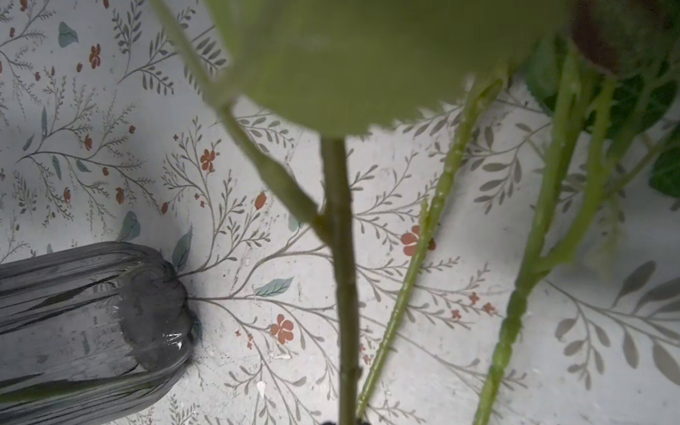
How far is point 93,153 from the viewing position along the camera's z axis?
283 mm

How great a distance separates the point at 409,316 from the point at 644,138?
0.104 meters

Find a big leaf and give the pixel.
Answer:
(379, 22)

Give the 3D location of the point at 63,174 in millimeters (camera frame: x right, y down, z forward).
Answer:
(-235, -29, 308)

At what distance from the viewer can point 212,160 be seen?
0.714 ft

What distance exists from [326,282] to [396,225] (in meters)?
0.047

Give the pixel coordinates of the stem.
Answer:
(344, 289)

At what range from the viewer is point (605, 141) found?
11.4cm

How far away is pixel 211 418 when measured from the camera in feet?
0.722

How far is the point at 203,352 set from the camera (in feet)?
0.732

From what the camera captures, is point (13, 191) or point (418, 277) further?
point (13, 191)

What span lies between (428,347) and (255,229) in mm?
112

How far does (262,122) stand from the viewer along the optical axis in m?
0.198

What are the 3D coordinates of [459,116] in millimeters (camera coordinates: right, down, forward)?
(49, -36, 145)

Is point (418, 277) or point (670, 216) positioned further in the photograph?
point (418, 277)

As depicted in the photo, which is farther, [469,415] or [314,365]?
[314,365]

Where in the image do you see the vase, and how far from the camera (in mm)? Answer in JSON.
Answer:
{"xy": [30, 329], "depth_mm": 159}

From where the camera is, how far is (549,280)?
0.127 meters

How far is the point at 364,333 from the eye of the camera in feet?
0.543

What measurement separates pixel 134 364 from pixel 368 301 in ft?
0.450
